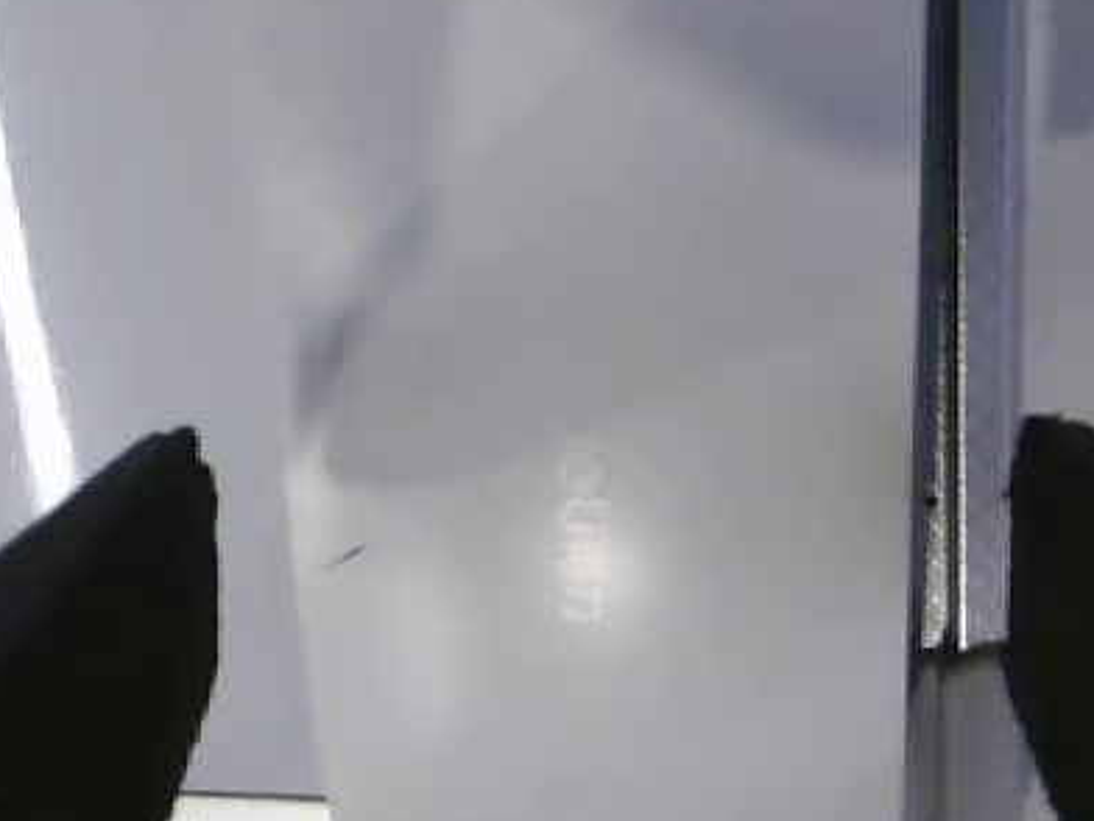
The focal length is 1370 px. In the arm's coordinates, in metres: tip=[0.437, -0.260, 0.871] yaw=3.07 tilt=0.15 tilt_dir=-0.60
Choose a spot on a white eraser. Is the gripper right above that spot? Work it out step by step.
White eraser: pixel (612, 361)
Where the gripper would land: (641, 328)
Gap right in the picture ≈ -0.003 m
Gap up in the picture ≈ -0.004 m
Picture right, in the arm's axes = (cos(yaw), sin(yaw)) = (cos(3.07), sin(3.07)) = (-0.997, 0.072)
Picture up, in the arm's axes = (-sin(yaw), cos(yaw)) = (-0.072, -0.997)
Move = gap right × picture right + gap up × picture up = -0.003 × (-0.997, 0.072) + (-0.004) × (-0.072, -0.997) = (0.003, 0.004) m
Target = tip + move = (0.437, -0.260) + (0.003, 0.004) = (0.440, -0.256) m
Distance to move = √(0.003² + 0.004²) = 0.005 m
Lined up (within 0.02 m)? 0.005 < 0.02, so yes
